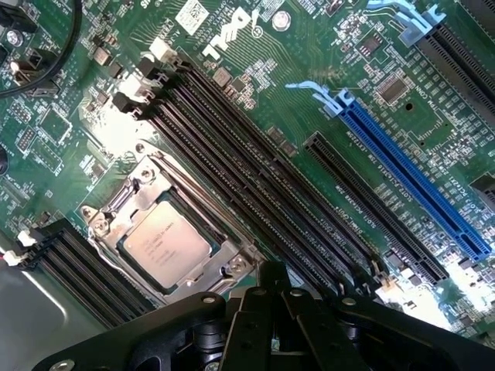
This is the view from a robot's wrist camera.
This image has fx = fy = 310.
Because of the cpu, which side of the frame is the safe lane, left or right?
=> Right.
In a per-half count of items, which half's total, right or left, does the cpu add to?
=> Left.
